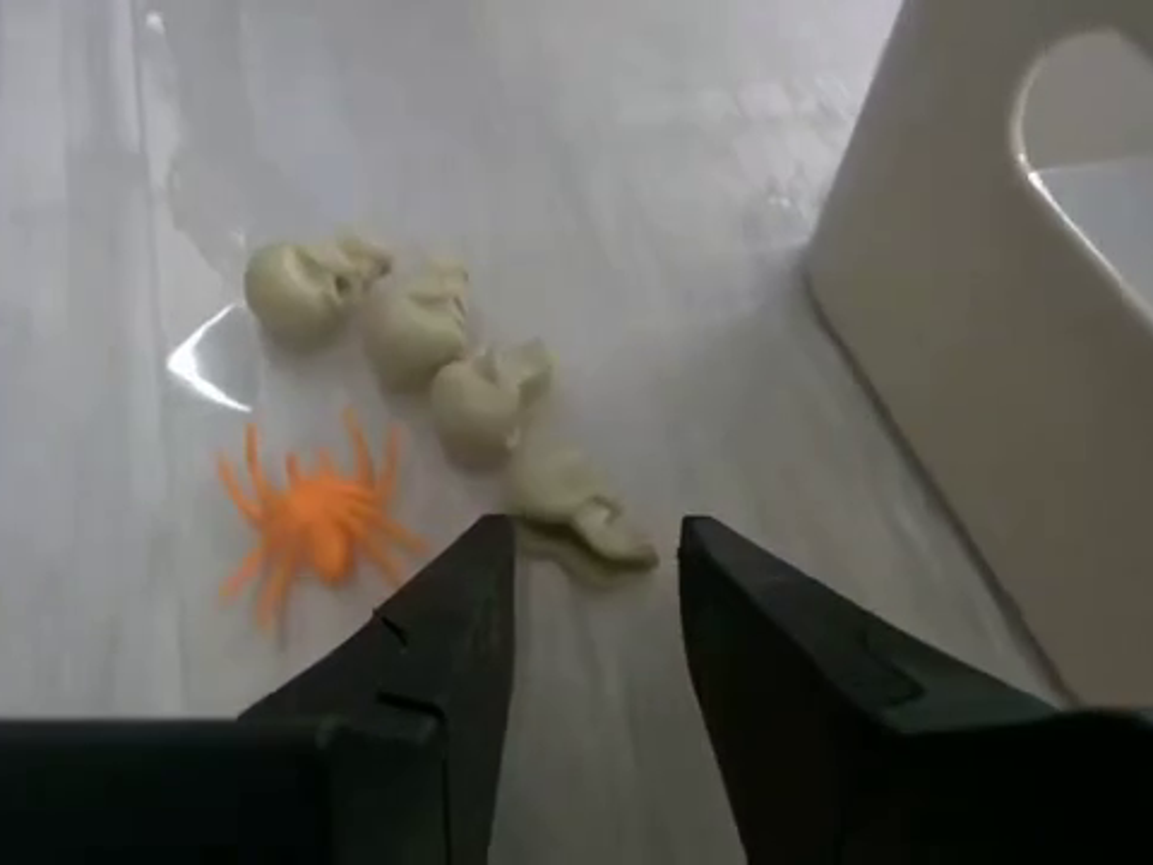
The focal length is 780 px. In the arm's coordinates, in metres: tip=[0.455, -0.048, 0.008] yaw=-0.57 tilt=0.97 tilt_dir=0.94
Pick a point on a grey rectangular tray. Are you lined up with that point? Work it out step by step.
Grey rectangular tray: pixel (1026, 409)
Where the gripper would land if lowered vertically: (609, 583)
Gap right in the image ≈ 0.055 m
Gap up in the image ≈ 0.016 m
Image right, in the arm's axes = (cos(yaw), sin(yaw)) = (cos(-0.57), sin(-0.57)) = (0.842, -0.540)
Image up, in the arm's axes = (-sin(yaw), cos(yaw)) = (0.540, 0.842)
Move = gap right × image right + gap up × image up = 0.055 × (0.842, -0.540) + 0.016 × (0.540, 0.842) = (0.055, -0.016) m
New position = tip + move = (0.455, -0.048) + (0.055, -0.016) = (0.510, -0.064) m
Distance to move = √(0.055² + (-0.016)²) = 0.057 m
Lined up (within 0.02 m)? 0.057 ≥ 0.02, so no
